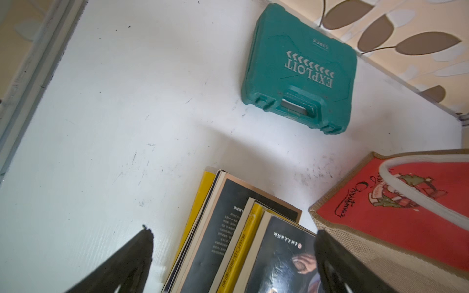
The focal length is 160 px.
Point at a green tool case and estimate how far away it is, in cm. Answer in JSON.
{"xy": [302, 66], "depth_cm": 32.9}
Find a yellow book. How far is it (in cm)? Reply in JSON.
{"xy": [240, 253], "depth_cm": 19.3}
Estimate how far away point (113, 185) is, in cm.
26.8
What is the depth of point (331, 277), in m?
0.08
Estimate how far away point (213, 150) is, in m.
0.32
